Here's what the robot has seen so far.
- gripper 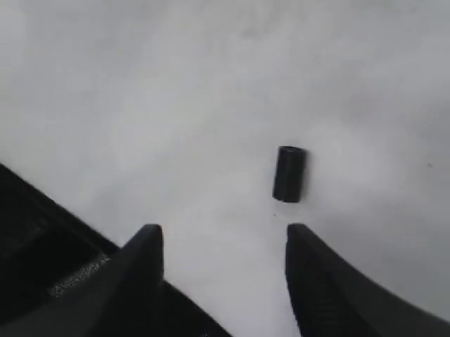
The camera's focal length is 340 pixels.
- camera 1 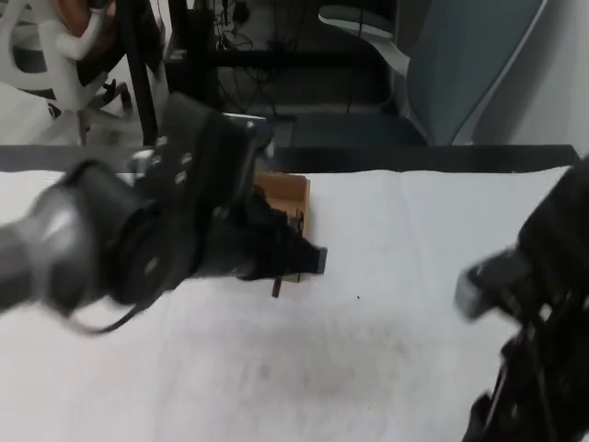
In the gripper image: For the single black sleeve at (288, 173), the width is 2.2 centimetres.
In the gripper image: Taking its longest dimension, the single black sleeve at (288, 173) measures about 3.7 centimetres.
